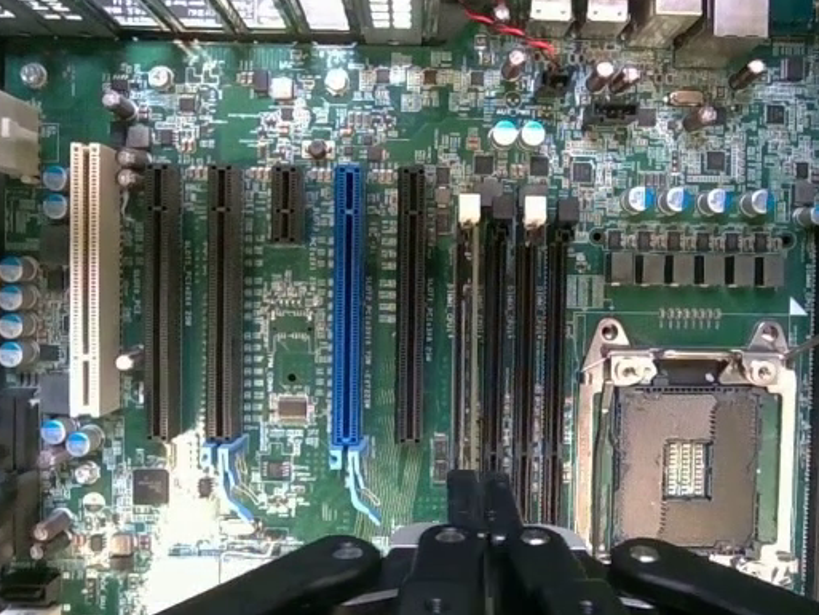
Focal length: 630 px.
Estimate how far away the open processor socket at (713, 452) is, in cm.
22.3
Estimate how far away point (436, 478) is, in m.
0.21
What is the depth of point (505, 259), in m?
0.21
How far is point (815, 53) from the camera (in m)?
0.21
